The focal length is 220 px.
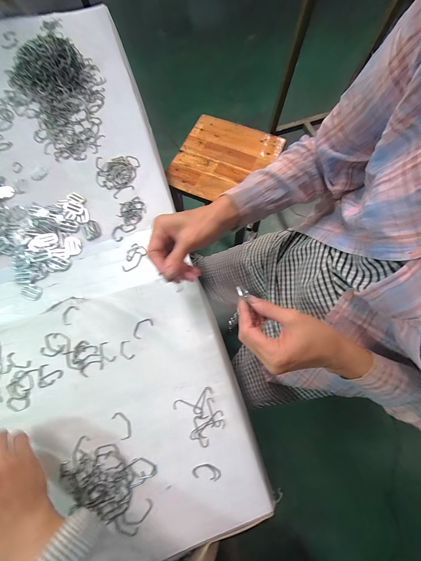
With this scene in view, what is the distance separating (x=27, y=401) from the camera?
0.339m

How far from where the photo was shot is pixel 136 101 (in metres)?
0.565

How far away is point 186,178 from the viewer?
656 mm

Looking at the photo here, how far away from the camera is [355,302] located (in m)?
0.307

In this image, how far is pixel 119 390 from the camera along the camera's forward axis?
344mm

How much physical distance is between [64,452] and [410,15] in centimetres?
60.3

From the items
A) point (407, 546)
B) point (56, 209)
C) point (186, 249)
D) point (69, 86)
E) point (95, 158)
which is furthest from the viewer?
point (407, 546)

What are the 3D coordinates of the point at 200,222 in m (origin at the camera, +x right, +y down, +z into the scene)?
(-0.013, -0.070, 0.270)

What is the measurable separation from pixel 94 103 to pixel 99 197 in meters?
0.271

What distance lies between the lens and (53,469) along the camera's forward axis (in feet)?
1.031

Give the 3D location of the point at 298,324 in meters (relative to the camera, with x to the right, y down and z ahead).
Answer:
(0.096, 0.048, 0.244)

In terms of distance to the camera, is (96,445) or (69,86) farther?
(69,86)

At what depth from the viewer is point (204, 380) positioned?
346 mm

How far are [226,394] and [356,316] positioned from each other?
8.62 inches

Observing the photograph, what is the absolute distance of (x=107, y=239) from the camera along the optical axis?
42.1cm

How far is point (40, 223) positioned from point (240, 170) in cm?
52.4

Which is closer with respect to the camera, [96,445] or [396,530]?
[96,445]

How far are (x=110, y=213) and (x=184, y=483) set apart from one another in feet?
1.510

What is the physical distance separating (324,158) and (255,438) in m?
0.411

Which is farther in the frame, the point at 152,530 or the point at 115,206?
the point at 115,206

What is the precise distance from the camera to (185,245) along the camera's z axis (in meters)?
0.266

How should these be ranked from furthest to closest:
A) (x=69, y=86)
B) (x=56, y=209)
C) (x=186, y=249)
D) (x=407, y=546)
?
(x=407, y=546) > (x=69, y=86) > (x=56, y=209) > (x=186, y=249)

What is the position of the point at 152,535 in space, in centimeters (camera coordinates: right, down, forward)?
(-7.6, 33.4, 29.1)
